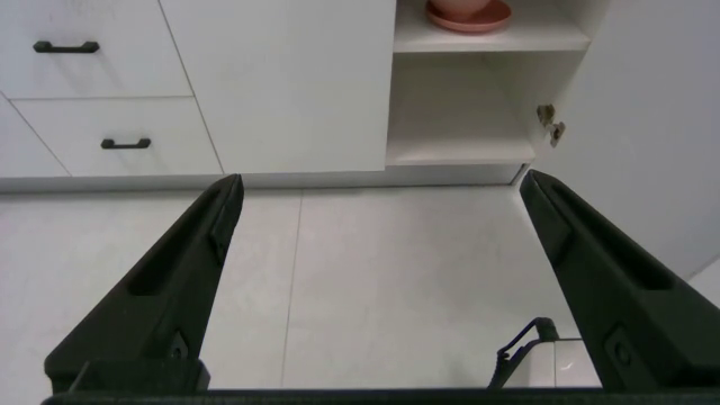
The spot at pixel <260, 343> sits 71.8 centimeters from the camera.
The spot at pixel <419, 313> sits 76.3 centimeters from the camera.
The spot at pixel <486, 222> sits 91.5 centimeters from the camera.
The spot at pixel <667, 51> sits 54.7 centimeters from the camera.
